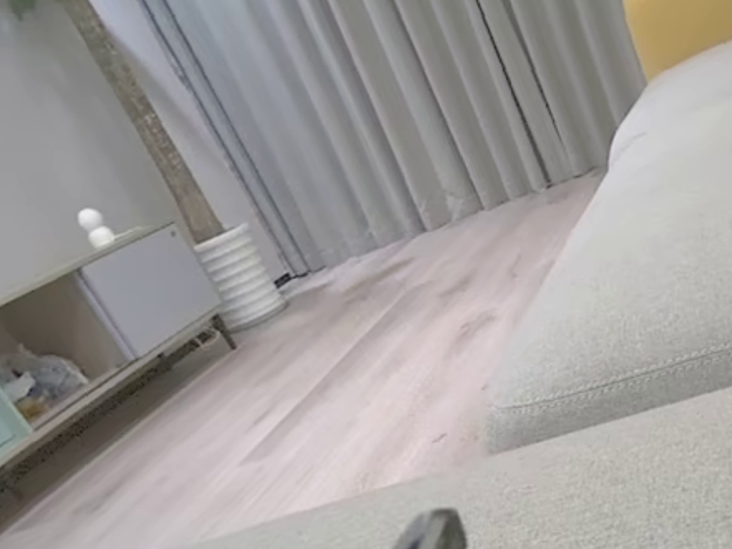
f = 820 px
From where this photo was taken, how far away is the surface at (367, 30) in m?
=> Approximately 3.88 metres.
From where this photo was taken, how far away is the surface at (385, 87) in m?
=> Approximately 3.92 metres.
From where this photo was taken, how far away is the surface at (414, 87) in m?
=> Approximately 3.87 metres.
From where this photo was taken, how far away is the surface at (497, 519) in m?
=> Approximately 0.36 metres.
